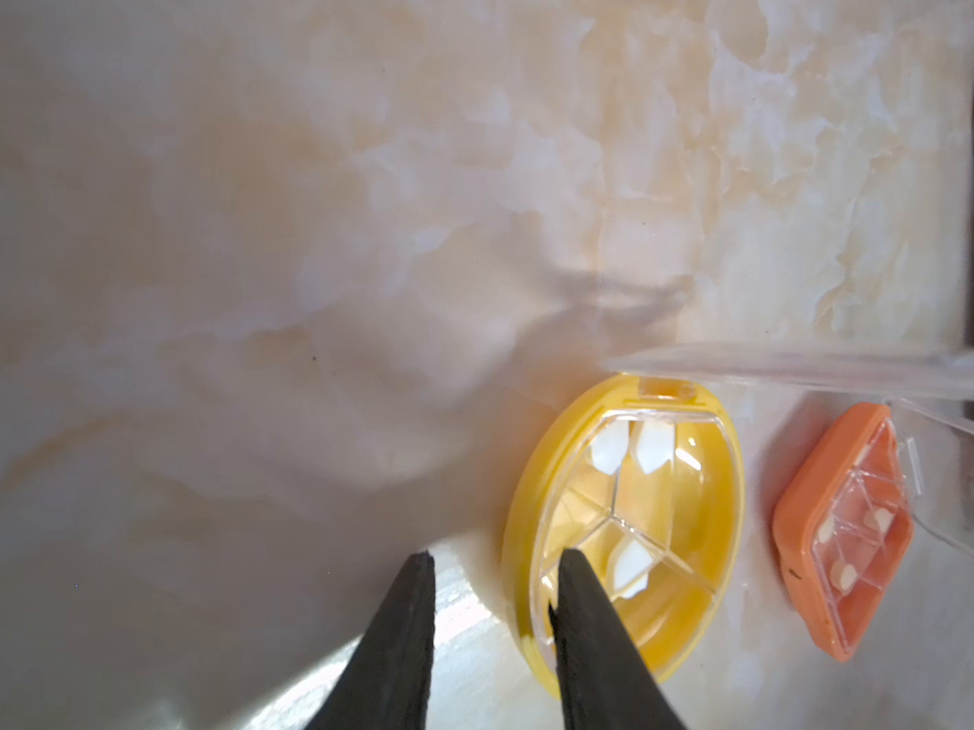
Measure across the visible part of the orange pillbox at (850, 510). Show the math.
Real span ≈ 7.3 cm
Endpoints: (798, 612), (894, 427)
Span in the image = sqrt((894 - 798)^2 + (612 - 427)^2) = 208 px
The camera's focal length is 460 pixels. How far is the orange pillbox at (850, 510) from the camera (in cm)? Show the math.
Distance = focal length * real span / span in the image = 460 * 7.3 / 208 = 16.1 cm
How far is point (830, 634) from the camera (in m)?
0.164
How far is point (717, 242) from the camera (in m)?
0.136
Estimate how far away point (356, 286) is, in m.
0.087
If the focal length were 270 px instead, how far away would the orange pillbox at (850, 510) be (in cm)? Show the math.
Distance = focal length * real span / span in the image = 270 * 7.3 / 208 = 9.5 cm
